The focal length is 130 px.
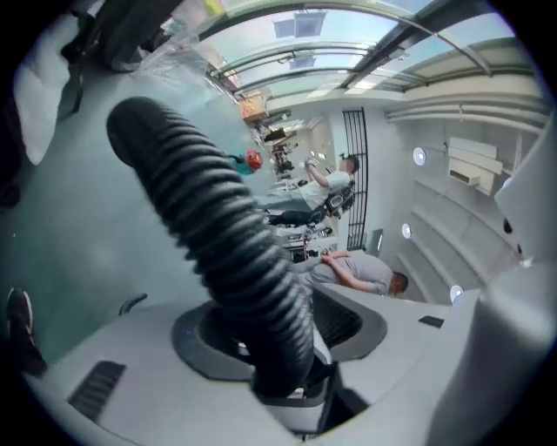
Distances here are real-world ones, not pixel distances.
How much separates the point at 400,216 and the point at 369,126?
4.436 meters

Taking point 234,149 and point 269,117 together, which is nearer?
point 234,149

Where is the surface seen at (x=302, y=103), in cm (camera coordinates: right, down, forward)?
(62.8, -301.5, 268.4)

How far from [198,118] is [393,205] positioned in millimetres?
7276

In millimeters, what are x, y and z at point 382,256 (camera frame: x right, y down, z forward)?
(6107, 2111, 6361)

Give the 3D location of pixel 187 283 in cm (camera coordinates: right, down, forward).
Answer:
(-66.0, 46.1, 79.6)

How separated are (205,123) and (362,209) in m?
6.185

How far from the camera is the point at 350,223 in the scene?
18.772 feet

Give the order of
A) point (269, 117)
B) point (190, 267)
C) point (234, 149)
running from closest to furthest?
point (190, 267)
point (234, 149)
point (269, 117)

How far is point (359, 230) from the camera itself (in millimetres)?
5819

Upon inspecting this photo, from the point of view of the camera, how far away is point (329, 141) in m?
4.442

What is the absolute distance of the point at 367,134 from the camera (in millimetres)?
3765

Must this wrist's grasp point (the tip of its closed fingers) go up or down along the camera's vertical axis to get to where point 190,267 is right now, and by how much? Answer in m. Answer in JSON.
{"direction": "down", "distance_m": 0.304}

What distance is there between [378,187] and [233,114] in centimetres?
575.4

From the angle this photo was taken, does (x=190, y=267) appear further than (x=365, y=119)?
No

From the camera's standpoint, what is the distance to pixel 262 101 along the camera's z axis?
2211 mm

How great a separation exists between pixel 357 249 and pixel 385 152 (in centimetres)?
489.1

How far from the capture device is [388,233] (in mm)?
5637

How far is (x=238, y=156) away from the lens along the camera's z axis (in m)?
1.316

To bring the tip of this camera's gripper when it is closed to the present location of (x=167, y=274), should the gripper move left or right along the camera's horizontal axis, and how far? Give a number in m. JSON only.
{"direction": "left", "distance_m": 0.709}

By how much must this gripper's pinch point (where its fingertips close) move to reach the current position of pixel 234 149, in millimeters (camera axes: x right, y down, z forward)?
(-716, -1216, 1830)

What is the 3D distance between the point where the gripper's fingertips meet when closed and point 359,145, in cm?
567.3

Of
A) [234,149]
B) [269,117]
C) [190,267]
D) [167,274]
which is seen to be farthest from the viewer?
[269,117]

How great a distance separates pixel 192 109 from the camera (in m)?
0.955

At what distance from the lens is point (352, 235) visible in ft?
19.724

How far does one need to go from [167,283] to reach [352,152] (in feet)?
18.947
